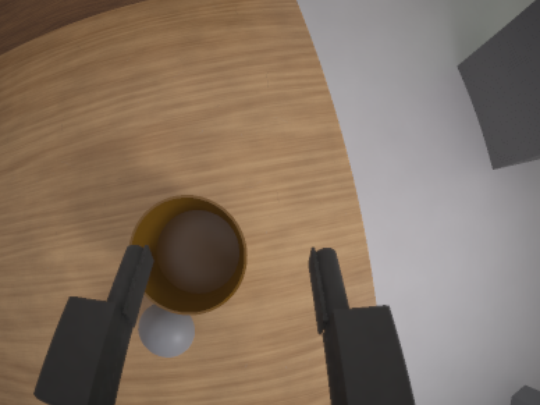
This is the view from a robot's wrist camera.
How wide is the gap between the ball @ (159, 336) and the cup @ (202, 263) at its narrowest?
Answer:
Around 8 millimeters
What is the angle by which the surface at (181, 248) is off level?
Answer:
Around 0°
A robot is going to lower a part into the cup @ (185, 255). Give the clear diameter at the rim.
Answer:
Around 93 millimeters
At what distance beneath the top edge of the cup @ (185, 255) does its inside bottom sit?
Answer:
Around 70 millimeters
